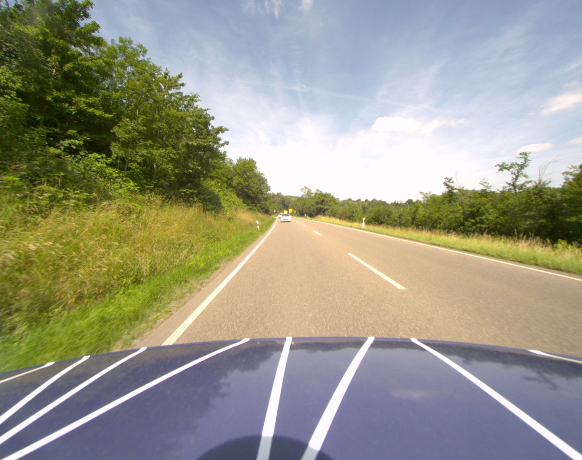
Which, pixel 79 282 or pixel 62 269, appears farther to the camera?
pixel 62 269

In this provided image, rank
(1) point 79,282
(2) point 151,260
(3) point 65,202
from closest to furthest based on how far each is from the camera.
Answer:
(1) point 79,282
(2) point 151,260
(3) point 65,202

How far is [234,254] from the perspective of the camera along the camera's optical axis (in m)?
10.1

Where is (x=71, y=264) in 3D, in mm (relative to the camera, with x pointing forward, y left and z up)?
(5265, 4753, -733)

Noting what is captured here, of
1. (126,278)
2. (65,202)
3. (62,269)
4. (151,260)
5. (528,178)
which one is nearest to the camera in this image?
(62,269)

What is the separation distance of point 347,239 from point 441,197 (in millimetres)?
21740

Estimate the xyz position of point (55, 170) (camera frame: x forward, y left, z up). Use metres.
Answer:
(7.41, 7.32, 1.84)

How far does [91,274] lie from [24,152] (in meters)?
5.08

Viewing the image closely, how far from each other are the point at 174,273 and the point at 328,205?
2254 inches

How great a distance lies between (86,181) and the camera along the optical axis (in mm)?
8755

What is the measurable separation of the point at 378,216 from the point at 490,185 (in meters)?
16.3

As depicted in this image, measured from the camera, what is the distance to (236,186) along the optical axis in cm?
4284

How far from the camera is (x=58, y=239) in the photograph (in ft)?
16.7

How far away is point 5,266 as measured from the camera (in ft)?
13.0

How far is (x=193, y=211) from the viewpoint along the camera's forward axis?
14.6 meters

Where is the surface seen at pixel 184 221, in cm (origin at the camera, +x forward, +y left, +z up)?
(1178, 521, 44)

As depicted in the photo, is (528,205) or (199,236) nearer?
(199,236)

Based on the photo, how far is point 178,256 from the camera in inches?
297

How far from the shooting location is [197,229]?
12614 mm

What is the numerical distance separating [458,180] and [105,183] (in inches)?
1129

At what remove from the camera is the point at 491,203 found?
80.5 ft

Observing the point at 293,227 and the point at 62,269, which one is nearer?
the point at 62,269

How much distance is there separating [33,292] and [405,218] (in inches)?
1426
